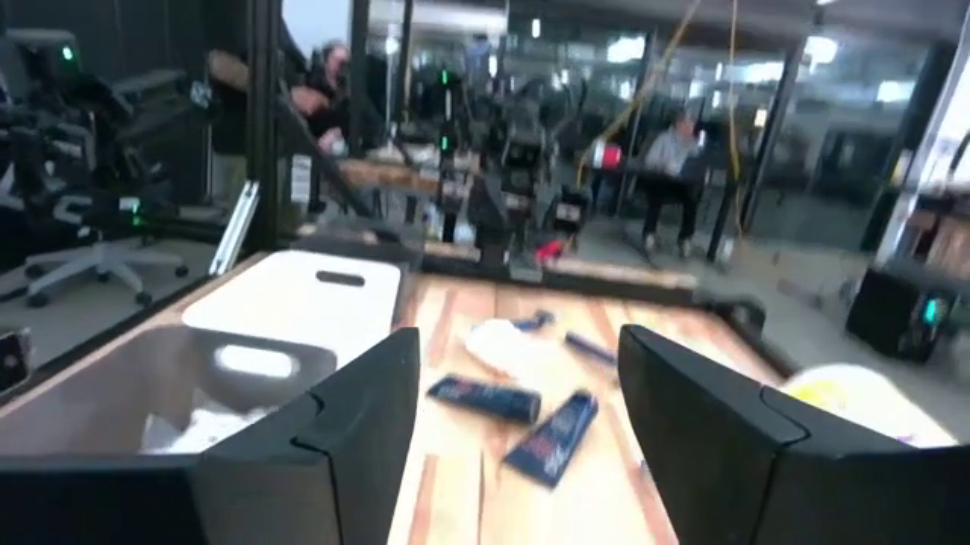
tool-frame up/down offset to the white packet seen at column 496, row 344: down 21 cm
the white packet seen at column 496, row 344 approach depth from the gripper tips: 38 cm
